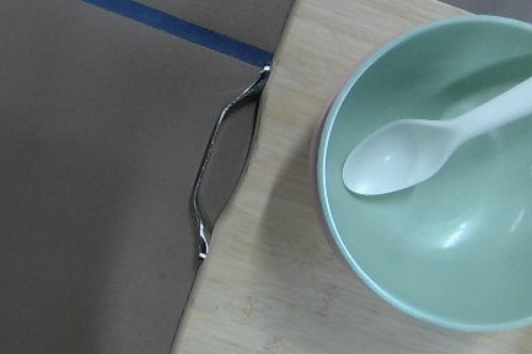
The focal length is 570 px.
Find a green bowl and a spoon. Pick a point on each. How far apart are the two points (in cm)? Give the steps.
Green bowl: at (472, 250), depth ~ 28.5 cm
Spoon: at (403, 153), depth ~ 28.1 cm
Gap in the image plane ~ 6.1 cm
Depth gap = 28.5 - 28.1 = 0.4 cm
Distance = sqrt(gap in the image plane**2 + depth gap**2) = sqrt(6.1**2 + 0.4**2) = 6.1 cm
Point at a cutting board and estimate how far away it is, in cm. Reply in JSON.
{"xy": [280, 323], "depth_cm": 31.7}
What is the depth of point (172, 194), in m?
0.32
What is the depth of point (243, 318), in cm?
31.7
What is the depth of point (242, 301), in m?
0.32
